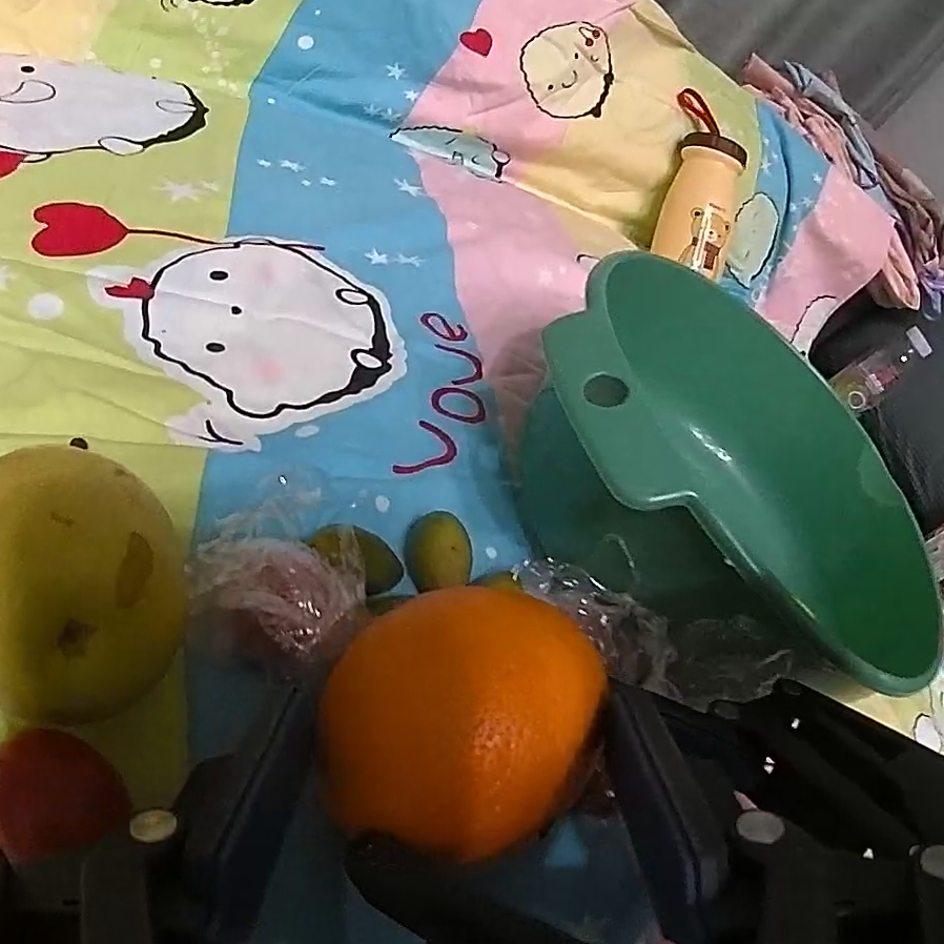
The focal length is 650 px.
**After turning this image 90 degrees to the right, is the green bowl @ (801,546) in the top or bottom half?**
bottom

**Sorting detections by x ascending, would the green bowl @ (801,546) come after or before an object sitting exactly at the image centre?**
after

